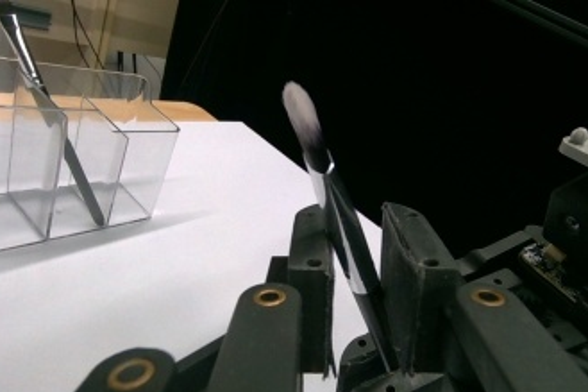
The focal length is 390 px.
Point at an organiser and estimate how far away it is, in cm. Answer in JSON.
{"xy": [11, 204], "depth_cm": 22.8}
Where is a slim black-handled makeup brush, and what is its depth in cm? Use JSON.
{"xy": [16, 45], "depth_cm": 22.8}
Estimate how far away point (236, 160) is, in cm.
49.3
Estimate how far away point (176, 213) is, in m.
0.349
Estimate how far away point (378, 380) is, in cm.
12.5
